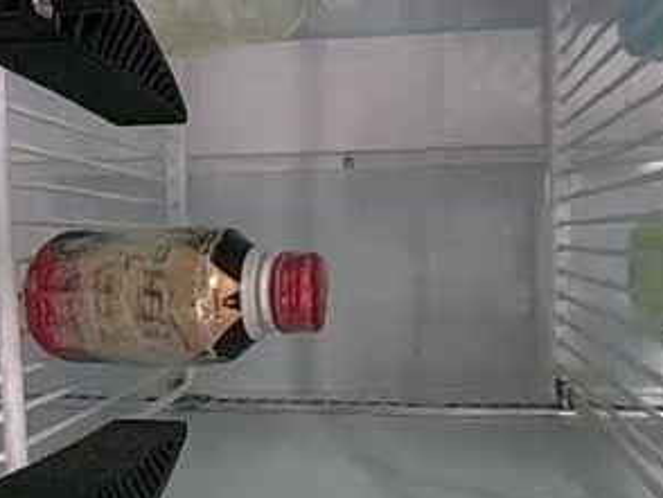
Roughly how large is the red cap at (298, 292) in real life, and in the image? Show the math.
True size ≈ 3.5 cm
Opposite edges: (298, 253), (298, 332)
Size in pixels = 332 - 253 = 79 px
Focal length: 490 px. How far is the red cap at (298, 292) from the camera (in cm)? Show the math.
Distance = focal length · true size / size in pixels = 490 · 3.5 / 79 = 21.7 cm
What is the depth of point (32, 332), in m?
0.215
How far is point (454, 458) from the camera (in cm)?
27.4
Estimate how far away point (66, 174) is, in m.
0.372
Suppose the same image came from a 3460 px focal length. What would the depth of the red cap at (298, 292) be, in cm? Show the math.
Distance = focal length · true size / size in pixels = 3460 · 3.5 / 79 = 153.3 cm
